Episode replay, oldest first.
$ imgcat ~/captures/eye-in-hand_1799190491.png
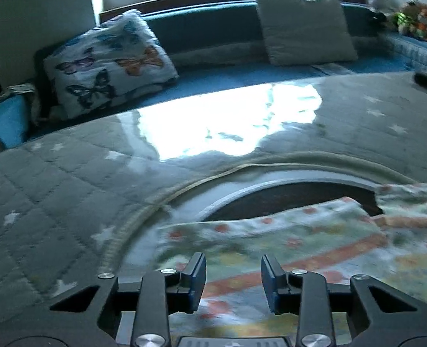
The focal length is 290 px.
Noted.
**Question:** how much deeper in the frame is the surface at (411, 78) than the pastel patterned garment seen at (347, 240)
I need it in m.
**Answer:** approx. 0.262 m

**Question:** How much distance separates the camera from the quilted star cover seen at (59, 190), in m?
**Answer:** approx. 0.275 m

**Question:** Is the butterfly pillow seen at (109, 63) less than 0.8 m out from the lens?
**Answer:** no

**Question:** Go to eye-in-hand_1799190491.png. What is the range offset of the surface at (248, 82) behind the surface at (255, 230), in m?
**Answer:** approx. 1.166 m

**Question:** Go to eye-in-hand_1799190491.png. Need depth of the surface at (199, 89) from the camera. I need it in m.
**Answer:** approx. 1.346 m

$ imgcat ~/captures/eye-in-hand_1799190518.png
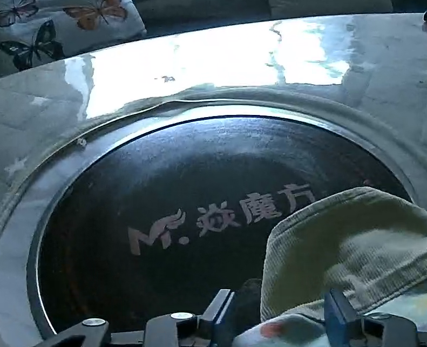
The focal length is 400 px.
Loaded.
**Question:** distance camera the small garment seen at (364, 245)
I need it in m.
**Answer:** approx. 0.180 m

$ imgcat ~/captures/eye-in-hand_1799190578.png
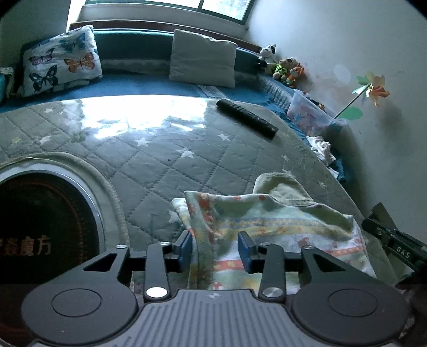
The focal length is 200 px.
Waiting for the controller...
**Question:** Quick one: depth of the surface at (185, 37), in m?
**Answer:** approx. 1.286 m

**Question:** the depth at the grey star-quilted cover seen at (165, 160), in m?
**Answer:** approx. 0.289 m

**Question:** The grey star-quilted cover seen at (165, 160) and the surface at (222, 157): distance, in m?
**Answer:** approx. 0.099 m

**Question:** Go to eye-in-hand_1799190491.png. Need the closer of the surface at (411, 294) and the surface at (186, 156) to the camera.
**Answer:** the surface at (411, 294)

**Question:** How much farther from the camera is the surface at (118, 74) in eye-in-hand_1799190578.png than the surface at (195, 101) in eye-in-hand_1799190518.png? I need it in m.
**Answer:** 0.914 m

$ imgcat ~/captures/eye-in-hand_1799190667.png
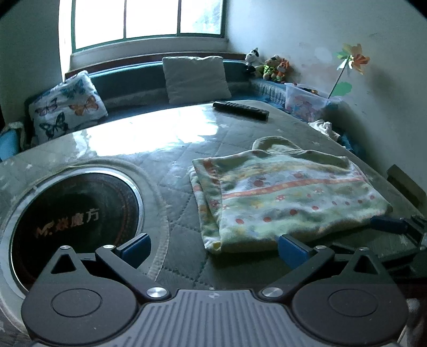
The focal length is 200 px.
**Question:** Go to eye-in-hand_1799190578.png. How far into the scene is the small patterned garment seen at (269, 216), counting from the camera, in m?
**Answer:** approx. 0.241 m

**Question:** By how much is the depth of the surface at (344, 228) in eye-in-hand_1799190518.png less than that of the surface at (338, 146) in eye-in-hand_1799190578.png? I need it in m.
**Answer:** 1.146 m

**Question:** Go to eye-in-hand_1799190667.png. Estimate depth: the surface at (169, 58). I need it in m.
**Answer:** approx. 1.489 m

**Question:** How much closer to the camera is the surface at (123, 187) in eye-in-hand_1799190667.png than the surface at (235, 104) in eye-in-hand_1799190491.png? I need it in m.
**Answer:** 0.101 m

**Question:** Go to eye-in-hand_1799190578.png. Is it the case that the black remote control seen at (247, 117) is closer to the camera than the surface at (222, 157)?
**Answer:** no

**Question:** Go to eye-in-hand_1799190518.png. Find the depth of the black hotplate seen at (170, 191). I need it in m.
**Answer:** approx. 0.257 m

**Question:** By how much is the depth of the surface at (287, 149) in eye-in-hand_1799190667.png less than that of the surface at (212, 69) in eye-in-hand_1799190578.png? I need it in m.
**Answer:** 1.168 m

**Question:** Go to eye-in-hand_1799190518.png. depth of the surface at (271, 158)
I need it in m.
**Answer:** approx. 0.275 m

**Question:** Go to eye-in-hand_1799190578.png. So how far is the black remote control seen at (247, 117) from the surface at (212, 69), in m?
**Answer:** approx. 1.376 m

